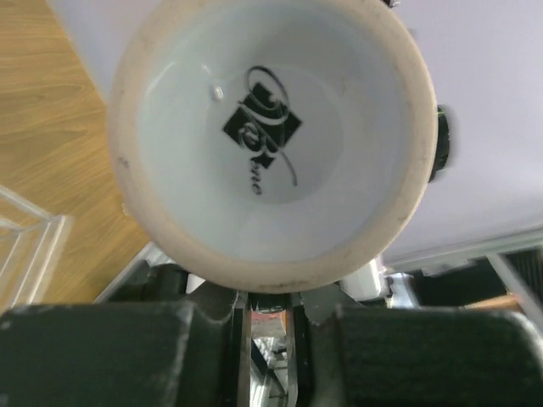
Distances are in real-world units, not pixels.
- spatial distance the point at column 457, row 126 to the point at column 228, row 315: 719 mm
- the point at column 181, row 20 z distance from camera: 64 mm
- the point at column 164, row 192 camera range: 71 mm
